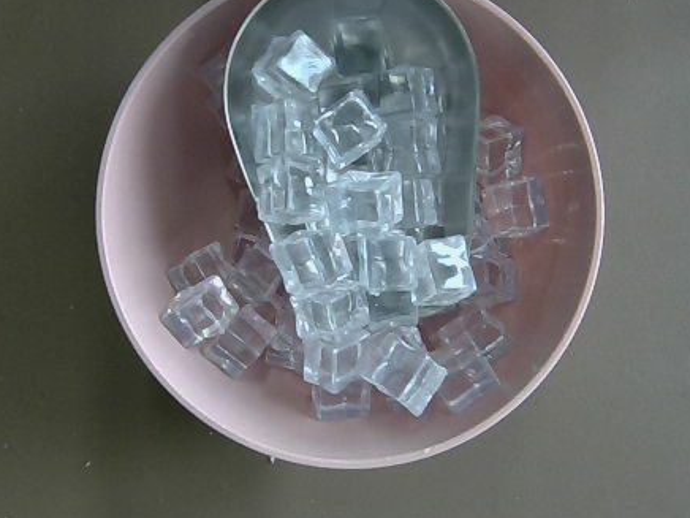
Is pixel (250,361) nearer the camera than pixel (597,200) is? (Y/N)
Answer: N
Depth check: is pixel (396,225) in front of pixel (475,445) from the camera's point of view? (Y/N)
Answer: Y
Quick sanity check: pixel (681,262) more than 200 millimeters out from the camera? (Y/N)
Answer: Y
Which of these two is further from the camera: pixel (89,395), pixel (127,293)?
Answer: pixel (89,395)
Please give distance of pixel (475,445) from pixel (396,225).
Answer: ~151 millimeters
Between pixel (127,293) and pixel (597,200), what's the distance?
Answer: ~190 millimeters
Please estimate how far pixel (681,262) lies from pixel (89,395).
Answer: ~317 millimeters
